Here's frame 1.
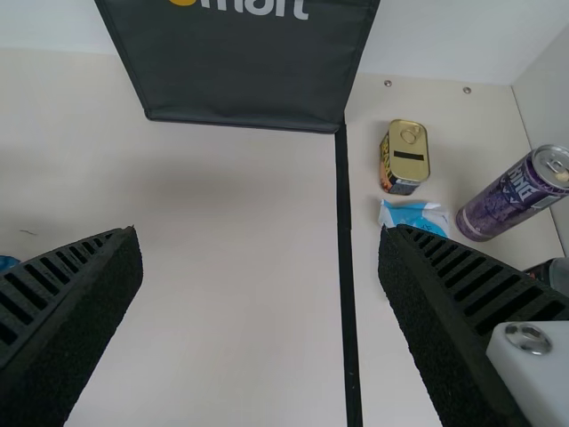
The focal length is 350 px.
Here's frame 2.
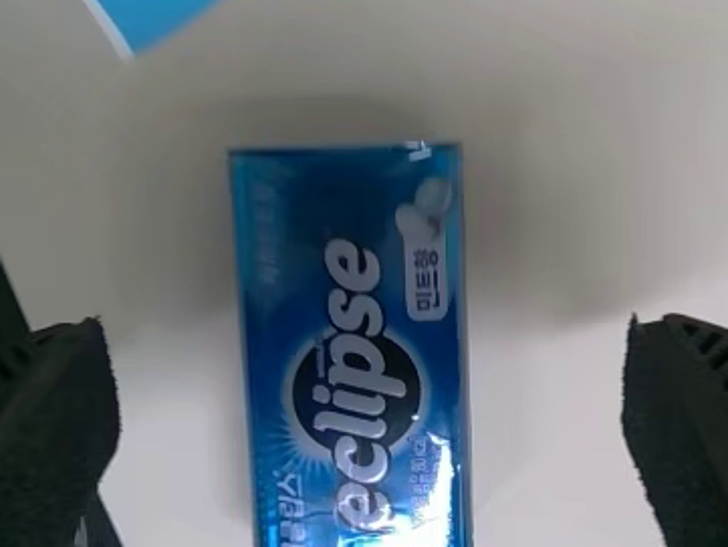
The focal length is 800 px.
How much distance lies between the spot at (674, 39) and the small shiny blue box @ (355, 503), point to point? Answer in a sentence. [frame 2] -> A straight line from the spot at (674, 39) to the small shiny blue box @ (355, 503) would be 105 mm long.
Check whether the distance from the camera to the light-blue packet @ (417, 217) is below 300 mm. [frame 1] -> No
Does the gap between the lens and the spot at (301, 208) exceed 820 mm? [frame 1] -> No
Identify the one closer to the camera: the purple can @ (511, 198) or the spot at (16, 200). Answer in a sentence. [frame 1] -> Between the spot at (16, 200) and the purple can @ (511, 198), the nearer to the camera turns out to be the purple can @ (511, 198).
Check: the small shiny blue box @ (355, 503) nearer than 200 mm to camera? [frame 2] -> Yes
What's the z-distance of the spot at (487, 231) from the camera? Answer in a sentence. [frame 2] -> The z-distance from the camera to the spot at (487, 231) is 152 mm.
